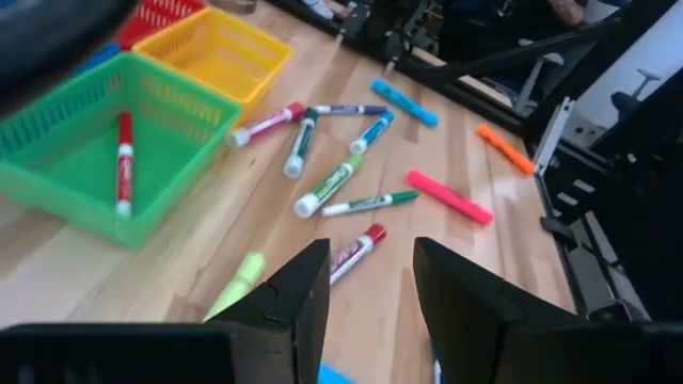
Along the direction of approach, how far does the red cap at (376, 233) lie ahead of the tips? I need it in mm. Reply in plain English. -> 209 millimeters along the approach axis.
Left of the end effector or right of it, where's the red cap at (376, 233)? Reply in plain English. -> I'd say right.
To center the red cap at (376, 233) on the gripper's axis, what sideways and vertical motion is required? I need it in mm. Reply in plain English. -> Move 21 millimeters right and 95 millimeters down.
